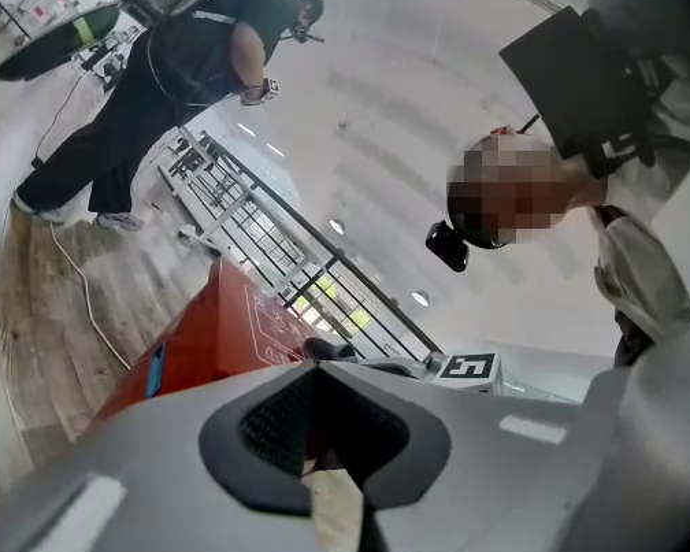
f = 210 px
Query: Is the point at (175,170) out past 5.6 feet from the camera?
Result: Yes.
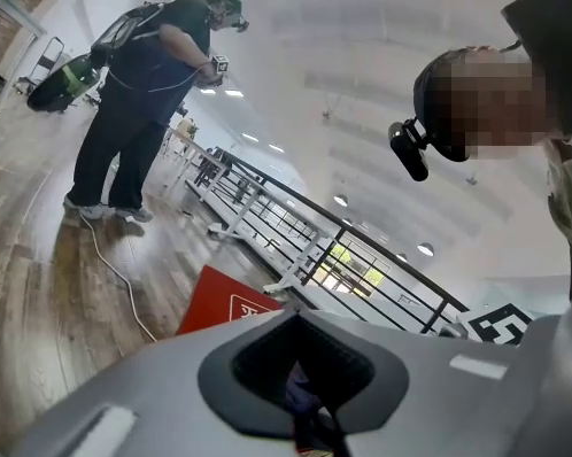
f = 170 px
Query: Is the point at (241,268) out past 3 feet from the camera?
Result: Yes.
